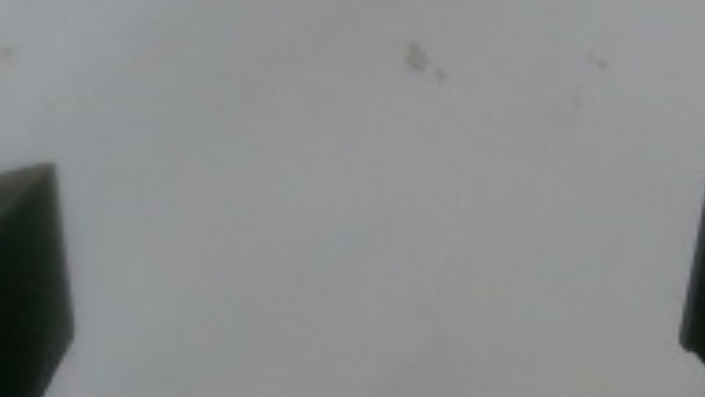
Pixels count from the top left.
Prompt: From this vantage point, how far off is the white sheet at x=402, y=20? [cm] No need to be exact.
Response: 26 cm

Prompt: How far away does the surface at x=213, y=302 sit from the point where this was shot? [cm] No need to be exact.
Response: 29 cm

Prompt: Please estimate how far the white sheet at x=402, y=20 lies from the surface at x=398, y=168. [cm] No need to be exact.
Response: 5 cm

Prompt: From the surface at x=387, y=283, how far is the surface at x=313, y=1? [cm] No need to be exact.
Response: 10 cm

Prompt: How far apart, point to point, are the surface at x=261, y=94 and the surface at x=5, y=128? [cm] No need to be exact.
Response: 9 cm

Prompt: The surface at x=213, y=302 from the surface at x=98, y=202, distance? [cm] No need to be exact.
Response: 5 cm

Prompt: distance from camera to the surface at x=5, y=128? [cm] No need to be exact.
Response: 27 cm

Prompt: What's the z-distance of the surface at x=398, y=168 from the camera? [cm] No need to be exact.
Response: 28 cm

